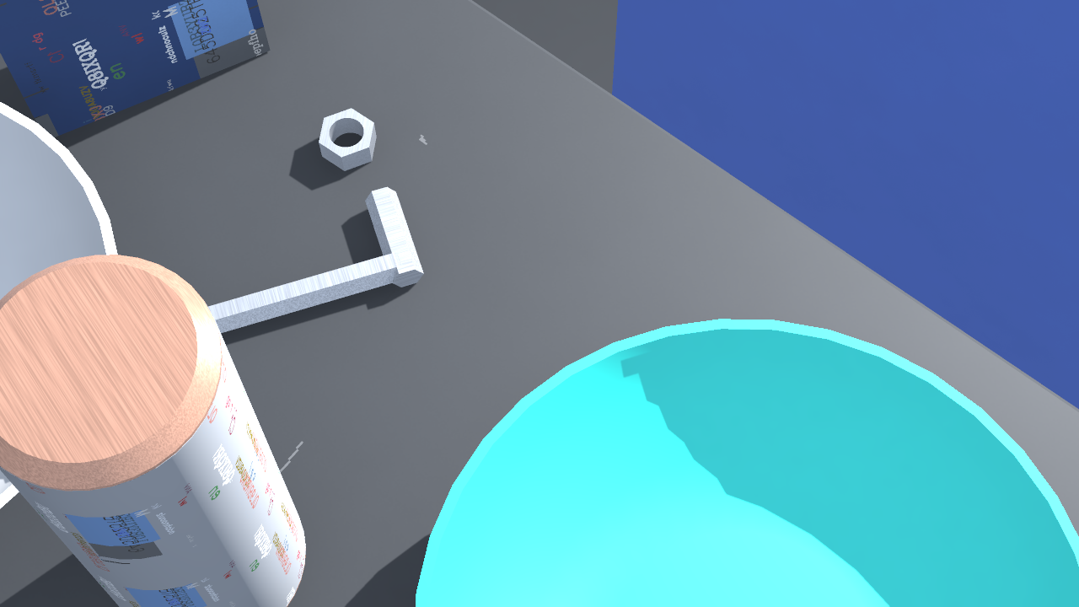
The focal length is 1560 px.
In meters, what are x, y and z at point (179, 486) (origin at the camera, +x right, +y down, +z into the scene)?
(-0.075, 0.038, 0.324)

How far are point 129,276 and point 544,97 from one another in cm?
21.0

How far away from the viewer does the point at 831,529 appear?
43.5 cm

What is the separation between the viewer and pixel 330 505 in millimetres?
443

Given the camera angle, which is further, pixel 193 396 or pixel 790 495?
pixel 790 495

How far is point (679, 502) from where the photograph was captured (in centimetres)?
43.9

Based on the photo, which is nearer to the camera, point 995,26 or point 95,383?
point 95,383

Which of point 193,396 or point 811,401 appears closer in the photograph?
point 193,396

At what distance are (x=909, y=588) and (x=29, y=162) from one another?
282 millimetres

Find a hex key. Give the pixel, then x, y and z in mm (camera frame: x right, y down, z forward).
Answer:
[339, 281], at (-60, -7, 466)

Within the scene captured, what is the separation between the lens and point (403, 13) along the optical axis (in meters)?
0.522

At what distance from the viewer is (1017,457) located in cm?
41.0

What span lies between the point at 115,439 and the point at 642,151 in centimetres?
23.4

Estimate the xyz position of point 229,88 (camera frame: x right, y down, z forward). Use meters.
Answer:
(-0.101, -0.070, 0.508)

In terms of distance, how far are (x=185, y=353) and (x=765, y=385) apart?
0.593 ft

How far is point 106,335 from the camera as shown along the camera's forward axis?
0.319 metres

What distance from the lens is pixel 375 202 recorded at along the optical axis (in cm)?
47.8

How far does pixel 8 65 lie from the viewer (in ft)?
1.518
